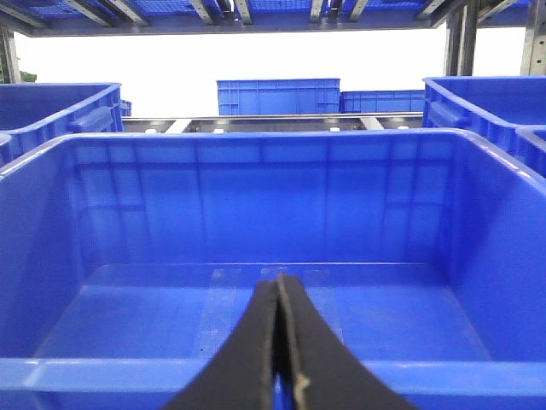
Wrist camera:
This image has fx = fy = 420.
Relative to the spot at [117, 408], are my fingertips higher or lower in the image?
The fingertips are higher in the image.
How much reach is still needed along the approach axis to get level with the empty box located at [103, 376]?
The empty box located at [103, 376] is 3.4 cm ahead.
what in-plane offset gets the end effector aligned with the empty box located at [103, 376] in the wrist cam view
Move 6.9 cm to the left and 5.5 cm down to align with the empty box located at [103, 376].
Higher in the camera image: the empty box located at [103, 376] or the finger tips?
The finger tips are higher in the camera image.
